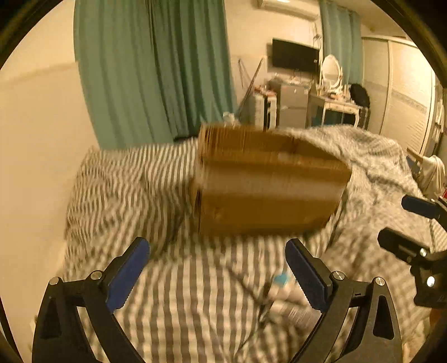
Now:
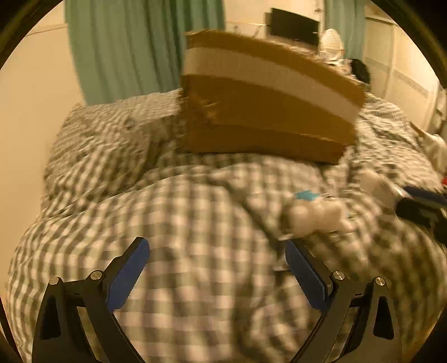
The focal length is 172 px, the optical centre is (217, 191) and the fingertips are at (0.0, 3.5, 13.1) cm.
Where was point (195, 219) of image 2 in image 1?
[208, 295]
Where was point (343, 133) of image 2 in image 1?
[327, 209]
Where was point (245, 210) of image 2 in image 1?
[241, 284]
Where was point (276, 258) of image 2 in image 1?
[259, 314]
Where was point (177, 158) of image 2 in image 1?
[193, 238]
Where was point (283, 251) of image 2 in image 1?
[265, 309]
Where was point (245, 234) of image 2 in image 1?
[240, 299]
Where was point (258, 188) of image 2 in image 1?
[250, 267]
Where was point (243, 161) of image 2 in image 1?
[241, 244]
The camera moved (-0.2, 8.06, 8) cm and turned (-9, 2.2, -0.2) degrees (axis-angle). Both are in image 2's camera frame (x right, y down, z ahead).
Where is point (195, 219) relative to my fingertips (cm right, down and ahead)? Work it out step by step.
In image 1: (208, 295)
Lens distortion: too large to triangulate
Estimated depth ~ 13.9 cm
Right of the camera = (x - centre x) * depth / focal length = (195 - 217) * 13.9 / 172 = -1.8 cm
Down from the camera = (y - centre y) * depth / focal length = (219 - 191) * 13.9 / 172 = 2.3 cm
Offset = (right, down, depth) - fingertips = (-1.8, 2.3, 13.9) - (0.0, 3.5, 13.1) = (-1.8, -1.2, 0.8) cm
Would the fingertips close on that exact spot? maybe
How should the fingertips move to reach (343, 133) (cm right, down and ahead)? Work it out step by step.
In image 1: (327, 209)
Lens distortion: too large to triangulate
Estimated depth ~ 20.2 cm
Right of the camera ~ 19.6 cm
Down from the camera ~ -9.0 cm
Offset = (right, down, depth) - fingertips = (19.6, -9.0, 20.2) - (0.0, 3.5, 13.1) = (19.6, -12.5, 7.1) cm
Would the fingertips close on that exact spot? no
